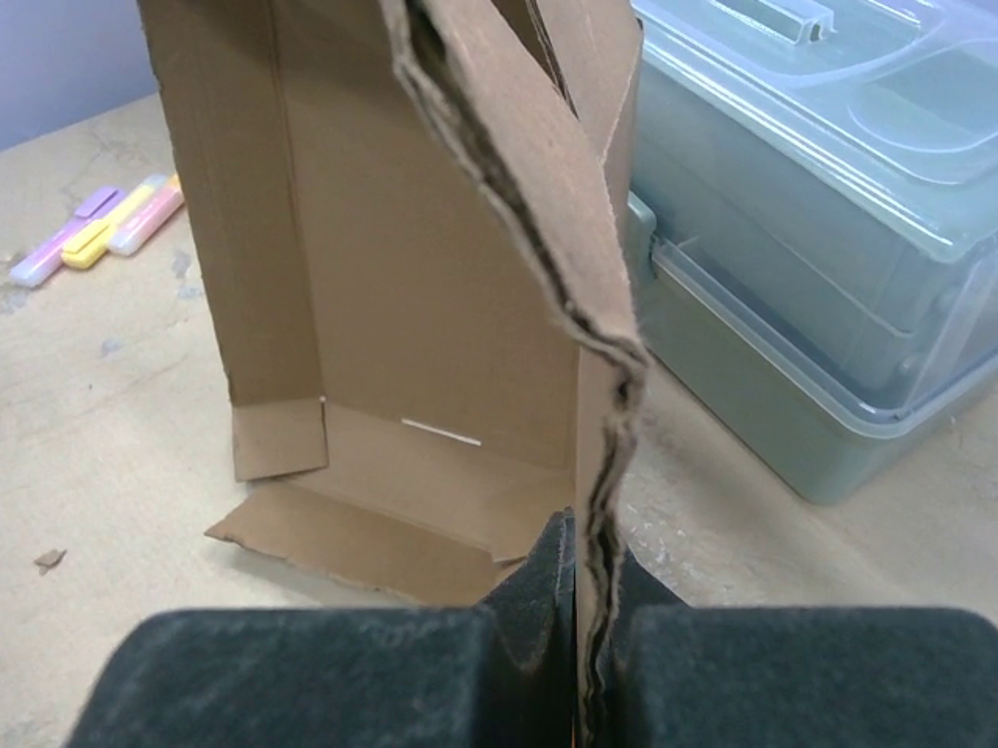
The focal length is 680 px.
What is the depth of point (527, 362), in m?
0.392
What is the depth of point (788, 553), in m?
0.399
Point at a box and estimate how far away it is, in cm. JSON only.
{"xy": [406, 172], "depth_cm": 34.5}
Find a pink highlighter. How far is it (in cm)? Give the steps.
Location: (30, 273)
Opposite edges: (18, 284), (118, 190)
Size in the image = √((118 - 18)² + (284 - 190)²) = 137 px
Actual size ≈ 11.4 cm
Distance = focal length · actual size / size in the image = 680 · 11.4 / 137 = 56.6 cm
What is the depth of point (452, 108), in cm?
6.1
